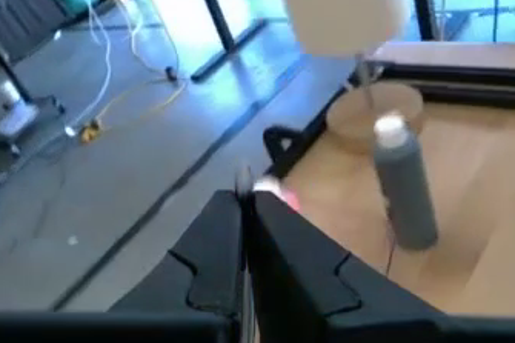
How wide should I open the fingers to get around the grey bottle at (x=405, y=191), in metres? About 0.047 m
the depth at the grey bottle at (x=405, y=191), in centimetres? About 51.5 cm
